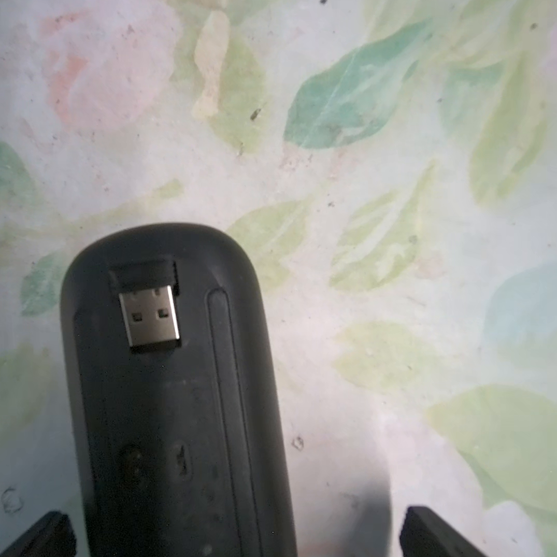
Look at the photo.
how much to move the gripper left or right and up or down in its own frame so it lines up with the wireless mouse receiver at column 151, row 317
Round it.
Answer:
Left: 2 cm / up: 5 cm
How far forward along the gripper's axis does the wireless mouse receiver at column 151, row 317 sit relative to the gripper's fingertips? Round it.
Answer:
1 cm
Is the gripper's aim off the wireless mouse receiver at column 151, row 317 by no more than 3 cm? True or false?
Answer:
False
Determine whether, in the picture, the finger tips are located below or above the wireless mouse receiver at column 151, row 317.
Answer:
Below
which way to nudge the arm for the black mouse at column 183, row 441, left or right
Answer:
Left
